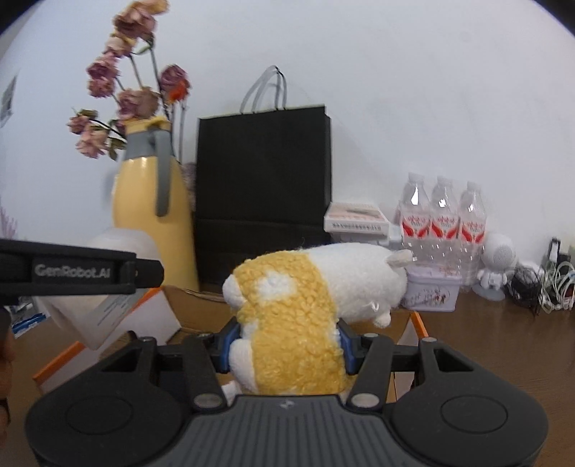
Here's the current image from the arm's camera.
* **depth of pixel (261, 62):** 46.8cm
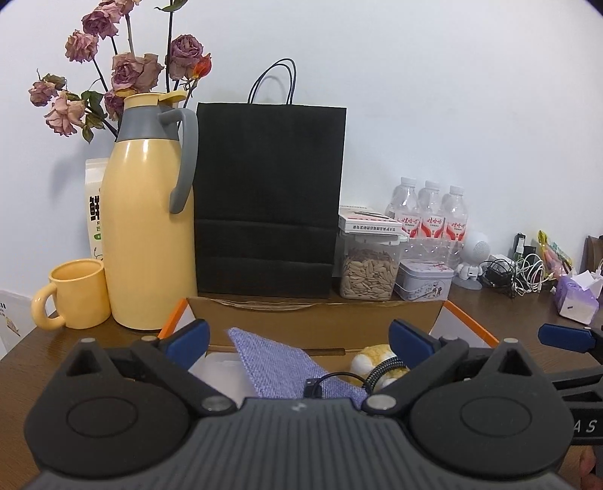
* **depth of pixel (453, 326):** 30.7cm
